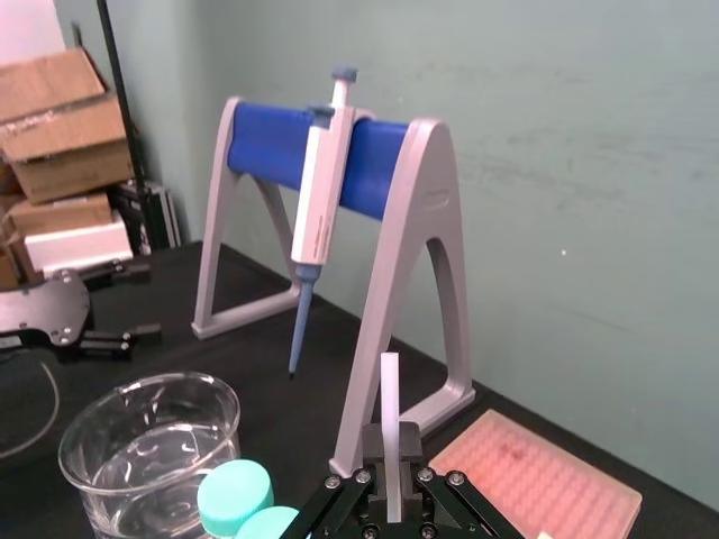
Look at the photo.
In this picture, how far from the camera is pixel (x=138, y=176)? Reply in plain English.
Roughly 1096 mm from the viewpoint.

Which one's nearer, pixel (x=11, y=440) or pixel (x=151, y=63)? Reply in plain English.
Pretty sure it's pixel (x=11, y=440).

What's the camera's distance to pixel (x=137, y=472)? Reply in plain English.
Estimated at 274 mm.

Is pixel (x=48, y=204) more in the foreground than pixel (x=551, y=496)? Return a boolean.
false

